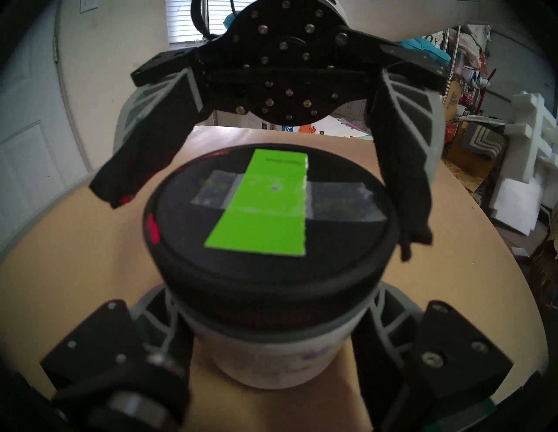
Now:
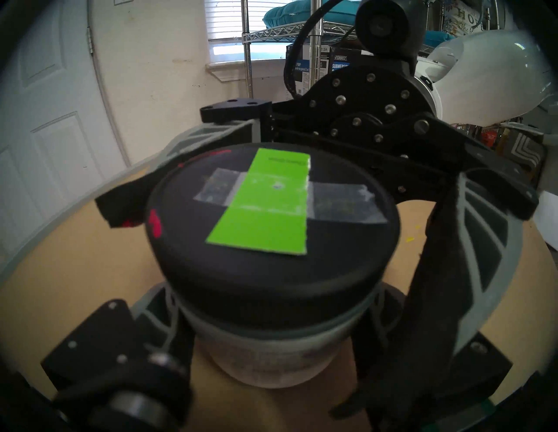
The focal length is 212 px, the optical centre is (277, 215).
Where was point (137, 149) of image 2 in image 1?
[99, 154]
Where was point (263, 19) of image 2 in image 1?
[224, 22]
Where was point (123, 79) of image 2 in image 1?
[84, 84]
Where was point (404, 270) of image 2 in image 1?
hidden
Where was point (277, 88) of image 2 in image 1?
hidden
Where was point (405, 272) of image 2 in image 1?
hidden
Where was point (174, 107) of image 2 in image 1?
hidden
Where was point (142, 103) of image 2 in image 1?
[103, 107]
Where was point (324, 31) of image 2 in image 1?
hidden
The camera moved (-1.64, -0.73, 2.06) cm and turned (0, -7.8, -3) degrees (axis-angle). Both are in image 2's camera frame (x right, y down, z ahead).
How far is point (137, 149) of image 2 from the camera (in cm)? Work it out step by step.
Match in image 1: (99, 154)
Lens distortion: too large to triangulate
Estimated depth ≈ 79.7 cm
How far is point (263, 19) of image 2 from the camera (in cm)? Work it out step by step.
Match in image 1: (224, 22)
Lens distortion: too large to triangulate
Estimated depth ≈ 68.9 cm
